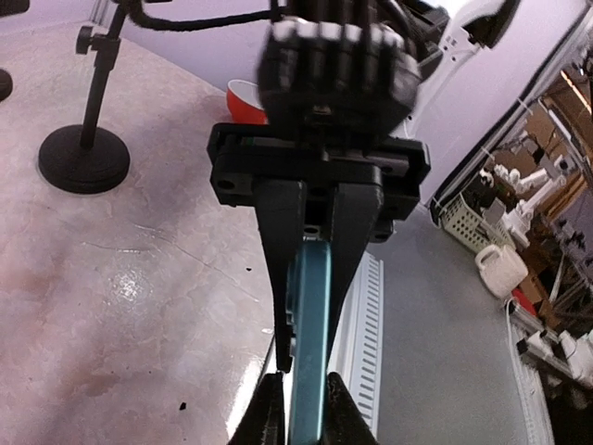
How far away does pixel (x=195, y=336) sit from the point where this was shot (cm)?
26 centimeters

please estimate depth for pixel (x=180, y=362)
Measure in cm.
23 centimeters

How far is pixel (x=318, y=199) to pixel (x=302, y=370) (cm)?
8 centimeters

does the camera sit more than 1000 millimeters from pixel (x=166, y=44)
no

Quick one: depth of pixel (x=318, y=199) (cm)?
14 centimeters

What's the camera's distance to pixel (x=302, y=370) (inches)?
3 inches

